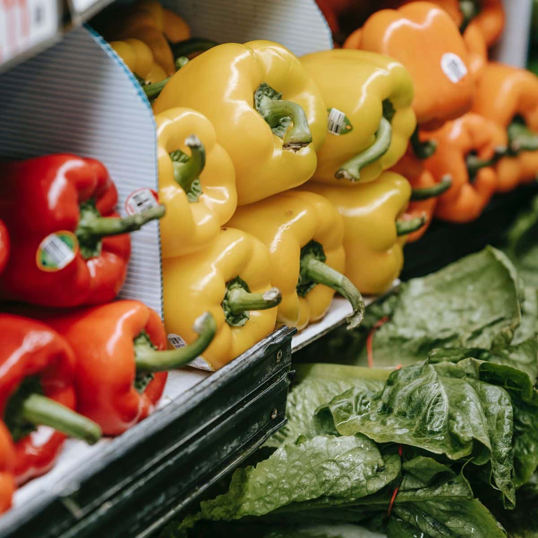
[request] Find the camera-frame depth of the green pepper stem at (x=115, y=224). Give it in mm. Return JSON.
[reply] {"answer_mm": 494}
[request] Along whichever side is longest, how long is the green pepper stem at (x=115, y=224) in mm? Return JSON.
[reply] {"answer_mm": 47}
